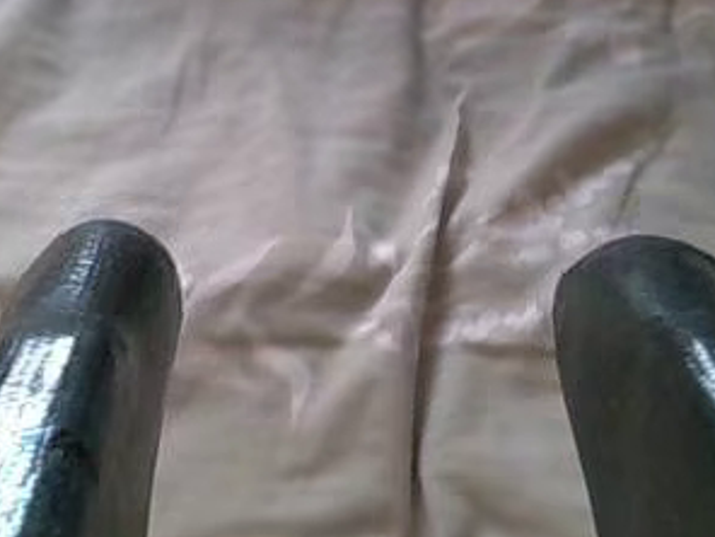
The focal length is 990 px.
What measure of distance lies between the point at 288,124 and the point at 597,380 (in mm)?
399

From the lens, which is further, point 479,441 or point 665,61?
point 665,61

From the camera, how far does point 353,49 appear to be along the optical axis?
1.703ft

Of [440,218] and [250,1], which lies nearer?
[440,218]

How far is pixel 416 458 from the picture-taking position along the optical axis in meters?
0.363

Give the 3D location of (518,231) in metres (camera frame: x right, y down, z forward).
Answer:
(0.068, -0.016, 0.427)

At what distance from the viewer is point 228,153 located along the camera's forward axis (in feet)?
1.549

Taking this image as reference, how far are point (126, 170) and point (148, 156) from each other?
1.3 cm

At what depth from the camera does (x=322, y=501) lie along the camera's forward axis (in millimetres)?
353

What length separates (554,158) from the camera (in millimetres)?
456

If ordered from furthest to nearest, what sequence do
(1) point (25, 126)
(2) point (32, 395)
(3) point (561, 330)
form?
(1) point (25, 126) > (3) point (561, 330) > (2) point (32, 395)

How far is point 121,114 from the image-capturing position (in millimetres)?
497

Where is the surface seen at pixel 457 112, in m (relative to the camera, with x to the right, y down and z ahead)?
(0.048, -0.076, 0.481)

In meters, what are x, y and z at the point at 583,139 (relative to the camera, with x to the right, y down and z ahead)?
(0.105, -0.061, 0.463)

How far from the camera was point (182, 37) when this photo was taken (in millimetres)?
537

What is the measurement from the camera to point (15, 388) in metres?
0.068

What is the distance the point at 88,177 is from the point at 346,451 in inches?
7.86

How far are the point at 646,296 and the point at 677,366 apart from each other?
0.037 ft

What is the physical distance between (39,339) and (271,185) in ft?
1.259

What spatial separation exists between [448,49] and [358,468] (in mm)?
248

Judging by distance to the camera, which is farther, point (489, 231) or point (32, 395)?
point (489, 231)

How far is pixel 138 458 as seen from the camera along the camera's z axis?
8.3 centimetres

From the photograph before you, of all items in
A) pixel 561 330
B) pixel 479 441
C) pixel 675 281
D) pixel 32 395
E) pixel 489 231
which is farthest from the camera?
pixel 489 231
